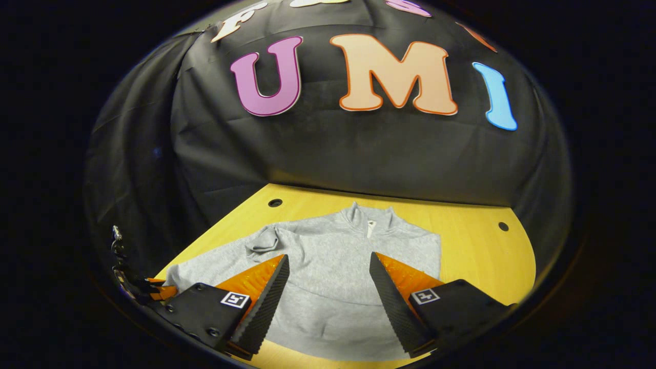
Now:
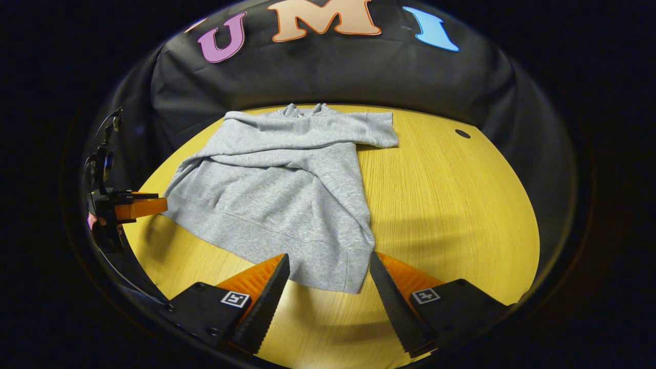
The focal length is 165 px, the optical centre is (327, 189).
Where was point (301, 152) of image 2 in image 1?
hidden
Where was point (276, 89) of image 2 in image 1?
[333, 174]
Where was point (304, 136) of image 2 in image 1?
hidden
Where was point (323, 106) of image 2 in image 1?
[395, 216]
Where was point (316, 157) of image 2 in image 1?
hidden
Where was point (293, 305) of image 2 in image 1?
out of view
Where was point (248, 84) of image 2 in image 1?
[297, 160]
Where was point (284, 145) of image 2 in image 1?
hidden
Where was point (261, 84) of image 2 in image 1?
[314, 164]
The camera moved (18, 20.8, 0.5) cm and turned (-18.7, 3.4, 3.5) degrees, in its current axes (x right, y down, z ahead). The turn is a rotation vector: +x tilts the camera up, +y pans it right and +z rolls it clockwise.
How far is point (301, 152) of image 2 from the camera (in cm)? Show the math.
Match in image 1: hidden, so can't triangulate
Depth ≈ 28.8 cm
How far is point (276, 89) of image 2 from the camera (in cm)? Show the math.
Match in image 1: (333, 174)
Lens distortion: too large to triangulate
Depth ≈ 51.9 cm
